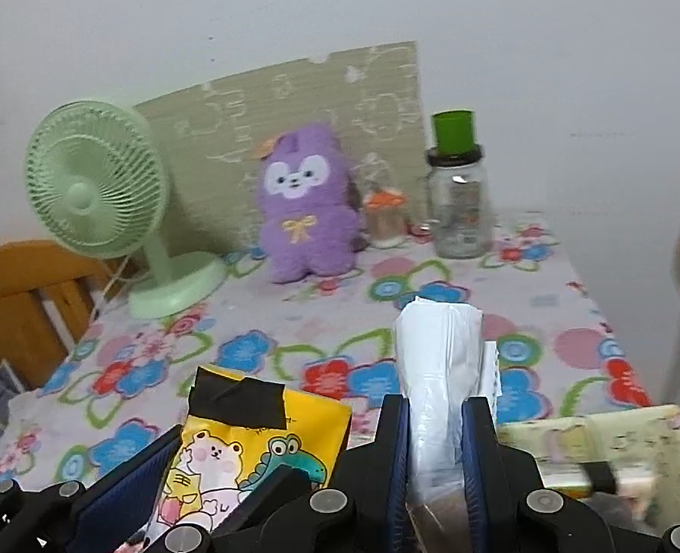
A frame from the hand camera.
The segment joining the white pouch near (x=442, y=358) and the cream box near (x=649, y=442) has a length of 181 mm.
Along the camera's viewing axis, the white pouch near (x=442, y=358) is 123 mm out.
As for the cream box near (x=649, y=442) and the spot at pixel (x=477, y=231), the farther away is the spot at pixel (x=477, y=231).
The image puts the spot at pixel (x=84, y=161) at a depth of 498 mm.
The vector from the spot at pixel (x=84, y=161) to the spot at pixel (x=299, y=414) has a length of 506 mm.
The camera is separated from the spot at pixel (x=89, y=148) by 493 mm.
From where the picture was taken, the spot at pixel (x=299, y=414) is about 135 mm away.
